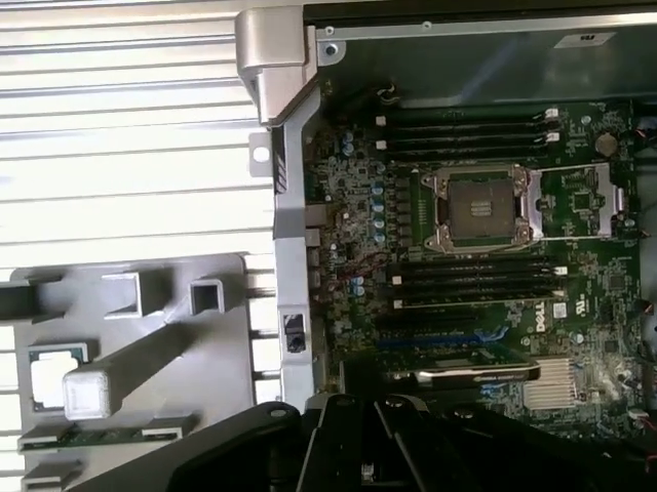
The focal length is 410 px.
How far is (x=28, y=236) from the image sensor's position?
14.95 inches

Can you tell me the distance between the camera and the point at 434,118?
0.35 meters

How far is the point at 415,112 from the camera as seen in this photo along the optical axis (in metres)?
0.35

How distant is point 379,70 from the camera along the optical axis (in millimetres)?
269

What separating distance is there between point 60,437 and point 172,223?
21.5 cm

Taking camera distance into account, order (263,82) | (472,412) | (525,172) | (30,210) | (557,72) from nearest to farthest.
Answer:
(472,412)
(263,82)
(557,72)
(525,172)
(30,210)

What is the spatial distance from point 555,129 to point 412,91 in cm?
13.0

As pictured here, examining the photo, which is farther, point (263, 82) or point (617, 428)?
point (617, 428)

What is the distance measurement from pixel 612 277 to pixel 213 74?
16.11 inches

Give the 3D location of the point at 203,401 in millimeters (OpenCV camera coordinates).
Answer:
(-118, 141, 378)

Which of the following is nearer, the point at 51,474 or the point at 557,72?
the point at 557,72

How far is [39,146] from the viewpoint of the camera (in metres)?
0.38

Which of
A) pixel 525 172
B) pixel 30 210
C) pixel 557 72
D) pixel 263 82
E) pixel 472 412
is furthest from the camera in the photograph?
pixel 30 210

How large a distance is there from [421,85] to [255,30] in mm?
153

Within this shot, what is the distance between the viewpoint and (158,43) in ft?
1.23

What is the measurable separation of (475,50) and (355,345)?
0.807 feet

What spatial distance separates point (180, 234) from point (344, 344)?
0.603 ft

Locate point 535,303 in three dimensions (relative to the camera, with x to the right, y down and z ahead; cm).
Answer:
(18.5, 4.8, 36.1)

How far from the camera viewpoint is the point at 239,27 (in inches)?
8.19

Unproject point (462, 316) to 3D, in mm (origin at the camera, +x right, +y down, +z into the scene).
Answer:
(118, 58, 360)

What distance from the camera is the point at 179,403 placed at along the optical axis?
0.38 metres

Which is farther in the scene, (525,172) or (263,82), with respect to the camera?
(525,172)

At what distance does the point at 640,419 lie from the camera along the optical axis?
14.14 inches
